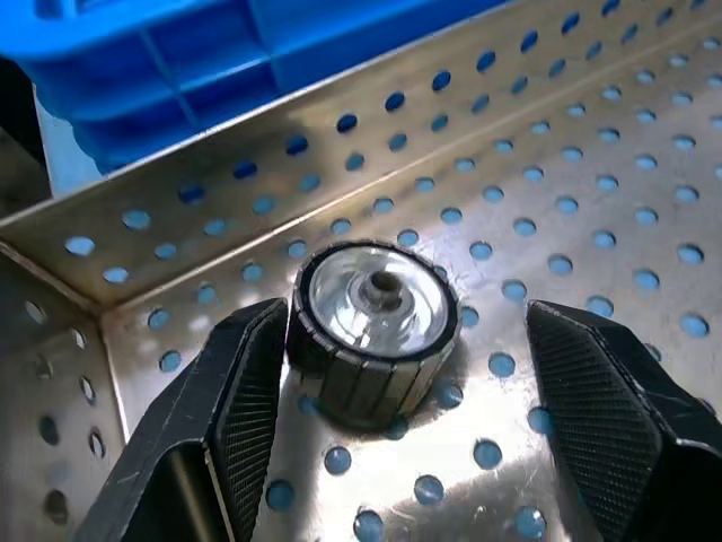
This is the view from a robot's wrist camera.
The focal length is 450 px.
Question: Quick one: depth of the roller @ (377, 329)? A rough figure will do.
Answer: Around 0.09 meters

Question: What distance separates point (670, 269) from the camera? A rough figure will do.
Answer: Around 0.12 meters

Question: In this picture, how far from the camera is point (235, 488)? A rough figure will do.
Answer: Around 0.07 meters

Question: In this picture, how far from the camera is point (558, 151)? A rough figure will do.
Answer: Around 0.14 meters

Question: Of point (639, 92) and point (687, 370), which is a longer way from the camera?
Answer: Point (639, 92)

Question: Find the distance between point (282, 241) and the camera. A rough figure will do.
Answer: Around 0.13 meters

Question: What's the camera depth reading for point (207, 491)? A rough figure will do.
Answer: Around 0.06 meters

